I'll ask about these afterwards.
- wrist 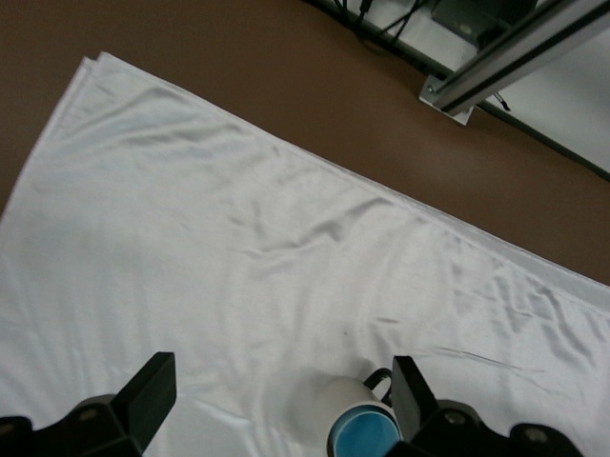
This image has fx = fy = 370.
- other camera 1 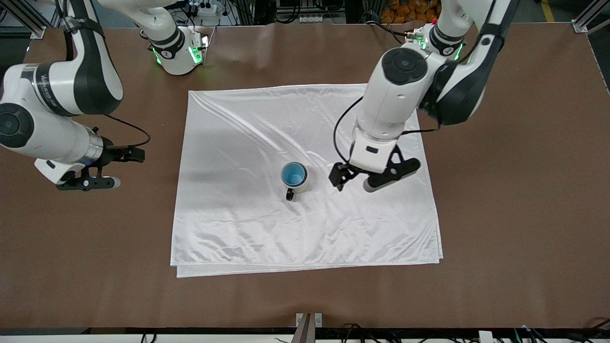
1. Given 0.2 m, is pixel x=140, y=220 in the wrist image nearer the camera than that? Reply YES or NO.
NO.
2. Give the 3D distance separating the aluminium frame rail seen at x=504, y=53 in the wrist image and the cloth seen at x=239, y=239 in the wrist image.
0.357 m.
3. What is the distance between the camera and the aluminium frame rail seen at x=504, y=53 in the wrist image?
0.366 m.
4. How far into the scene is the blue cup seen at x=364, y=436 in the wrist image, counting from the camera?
0.397 m.
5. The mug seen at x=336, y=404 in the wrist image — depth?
0.428 m.
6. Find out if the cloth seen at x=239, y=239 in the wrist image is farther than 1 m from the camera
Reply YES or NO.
NO.
